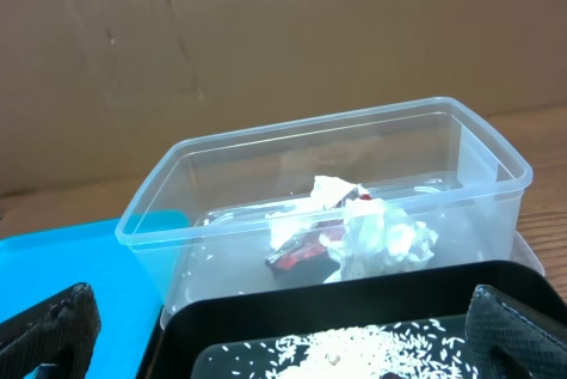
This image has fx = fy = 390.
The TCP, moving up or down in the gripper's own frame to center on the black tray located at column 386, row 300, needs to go 146 millimeters down.
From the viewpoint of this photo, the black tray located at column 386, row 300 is 294 millimeters away.
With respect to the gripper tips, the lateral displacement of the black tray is 79 millimeters to the right.
